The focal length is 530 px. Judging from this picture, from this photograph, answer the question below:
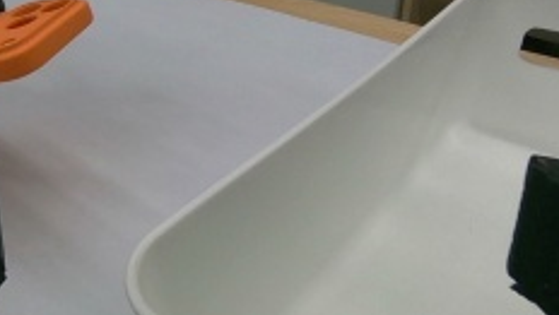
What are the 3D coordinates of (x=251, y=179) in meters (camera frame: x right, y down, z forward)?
(-0.010, 0.007, 0.171)

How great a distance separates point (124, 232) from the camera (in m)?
0.27

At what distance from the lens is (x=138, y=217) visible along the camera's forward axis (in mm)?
280

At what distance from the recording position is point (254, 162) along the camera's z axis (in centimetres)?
17.0

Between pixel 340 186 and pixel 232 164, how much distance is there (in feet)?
0.34

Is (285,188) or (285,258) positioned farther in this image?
(285,258)

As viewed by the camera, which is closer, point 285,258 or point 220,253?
point 220,253

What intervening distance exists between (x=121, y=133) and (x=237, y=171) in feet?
0.67

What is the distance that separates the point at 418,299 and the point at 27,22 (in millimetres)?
231

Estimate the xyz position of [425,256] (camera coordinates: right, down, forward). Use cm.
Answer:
(6.8, 4.7, 26.4)

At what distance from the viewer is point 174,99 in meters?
0.38

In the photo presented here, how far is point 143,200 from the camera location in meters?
0.29

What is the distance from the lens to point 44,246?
26.1 cm

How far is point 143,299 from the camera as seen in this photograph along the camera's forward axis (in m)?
0.13

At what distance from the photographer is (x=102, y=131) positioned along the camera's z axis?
348 millimetres

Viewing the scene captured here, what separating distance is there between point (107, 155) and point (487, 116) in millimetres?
238

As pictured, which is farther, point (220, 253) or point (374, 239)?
point (374, 239)

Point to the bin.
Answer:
[420, 224]
